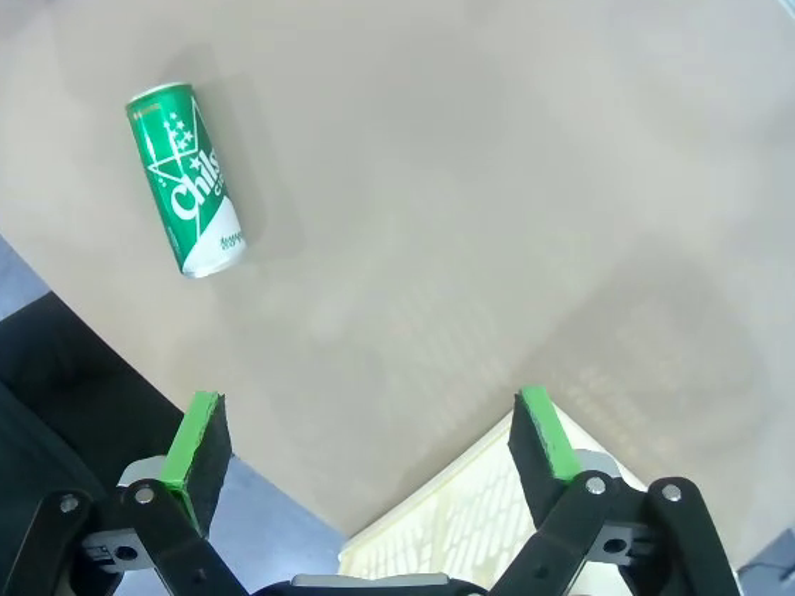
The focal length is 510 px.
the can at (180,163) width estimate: 5.0cm
